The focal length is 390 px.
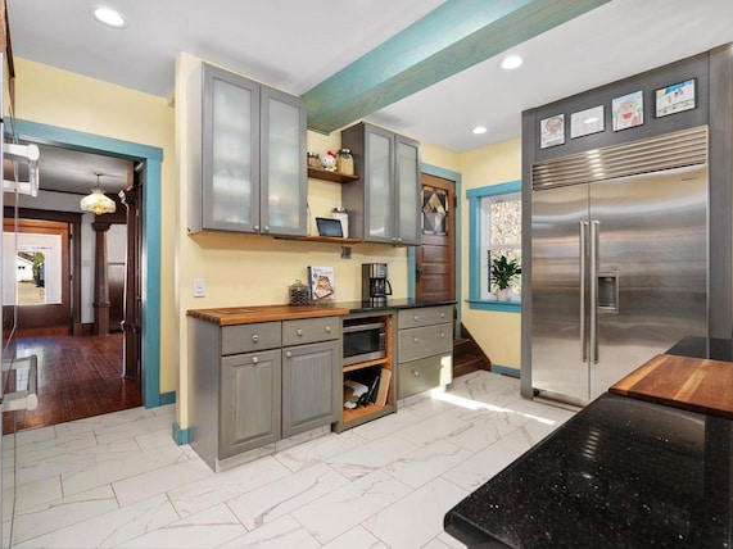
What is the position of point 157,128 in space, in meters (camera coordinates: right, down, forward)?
(-1.76, -1.23, 3.34)

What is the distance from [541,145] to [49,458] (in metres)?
4.37

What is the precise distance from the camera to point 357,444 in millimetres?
2674

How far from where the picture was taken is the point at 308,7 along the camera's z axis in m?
2.24

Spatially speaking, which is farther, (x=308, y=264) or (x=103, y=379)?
(x=103, y=379)

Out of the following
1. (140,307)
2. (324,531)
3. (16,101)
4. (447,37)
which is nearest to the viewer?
(324,531)

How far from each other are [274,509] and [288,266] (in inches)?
73.3

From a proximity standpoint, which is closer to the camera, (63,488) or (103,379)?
(63,488)

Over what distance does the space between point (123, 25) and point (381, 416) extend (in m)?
3.20

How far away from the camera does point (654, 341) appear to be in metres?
2.76

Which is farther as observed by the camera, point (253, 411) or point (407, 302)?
point (407, 302)

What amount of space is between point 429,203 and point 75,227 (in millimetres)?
7137

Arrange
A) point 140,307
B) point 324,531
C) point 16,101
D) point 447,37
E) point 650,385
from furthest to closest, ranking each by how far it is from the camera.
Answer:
point 140,307 → point 16,101 → point 447,37 → point 324,531 → point 650,385

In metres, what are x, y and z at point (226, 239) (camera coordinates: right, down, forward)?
(-1.06, -0.27, 2.98)

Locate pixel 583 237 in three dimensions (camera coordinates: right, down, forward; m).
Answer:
(1.77, -0.30, 3.05)

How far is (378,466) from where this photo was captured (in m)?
2.37

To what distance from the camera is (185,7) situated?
2.25m

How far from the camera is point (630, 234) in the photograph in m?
2.84

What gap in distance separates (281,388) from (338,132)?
7.94 ft

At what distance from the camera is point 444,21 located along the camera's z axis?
7.25ft

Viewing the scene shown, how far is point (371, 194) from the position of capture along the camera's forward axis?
348cm

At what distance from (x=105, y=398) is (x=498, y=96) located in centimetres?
447

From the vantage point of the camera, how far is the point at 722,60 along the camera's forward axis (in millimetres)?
2460
